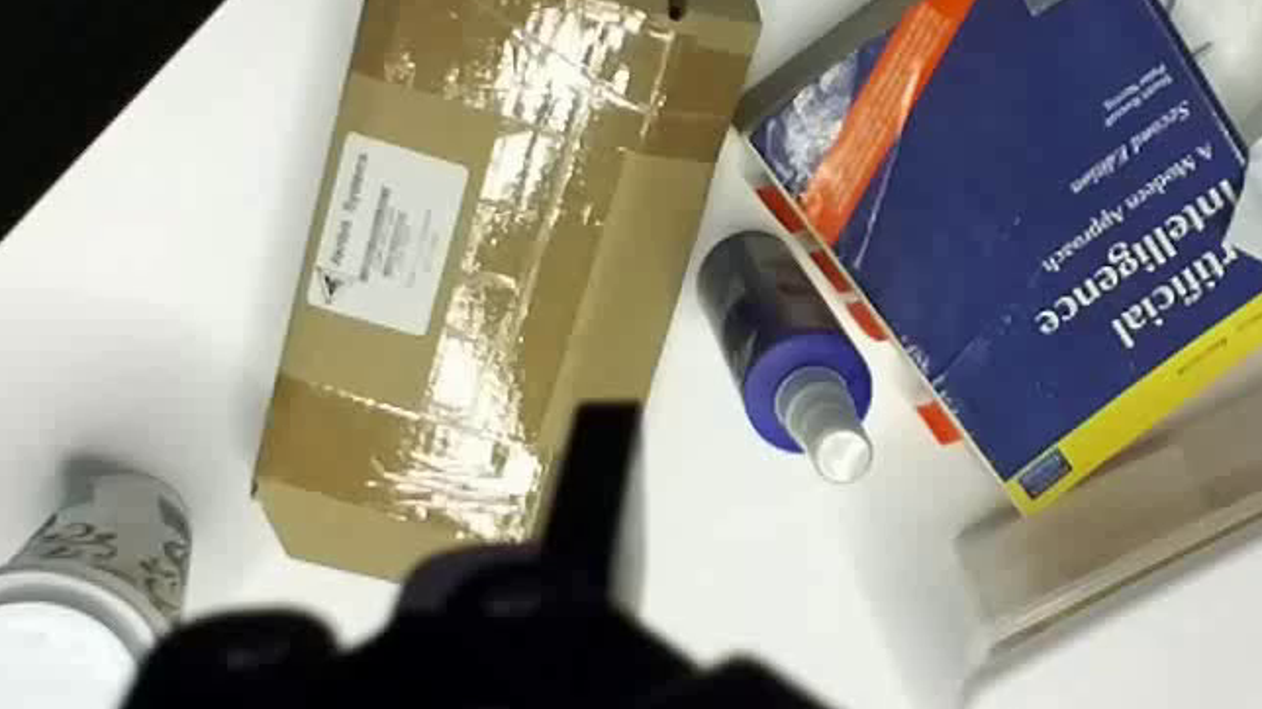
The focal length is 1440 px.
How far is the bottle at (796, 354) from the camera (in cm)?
54.6
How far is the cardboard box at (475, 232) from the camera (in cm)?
59.6
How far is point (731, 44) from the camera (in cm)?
58.9
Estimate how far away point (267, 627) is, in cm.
10.9
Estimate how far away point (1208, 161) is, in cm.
65.9
